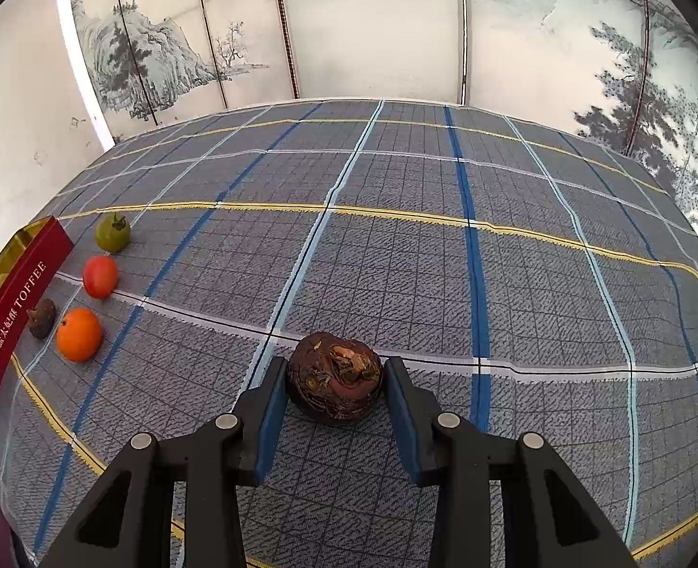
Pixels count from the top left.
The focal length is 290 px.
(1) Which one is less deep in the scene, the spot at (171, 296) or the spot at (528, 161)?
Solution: The spot at (171, 296)
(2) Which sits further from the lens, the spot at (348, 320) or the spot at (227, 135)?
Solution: The spot at (227, 135)
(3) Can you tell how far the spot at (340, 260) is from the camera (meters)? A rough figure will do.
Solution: 0.18 m
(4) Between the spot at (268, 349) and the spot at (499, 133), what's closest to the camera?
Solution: The spot at (268, 349)
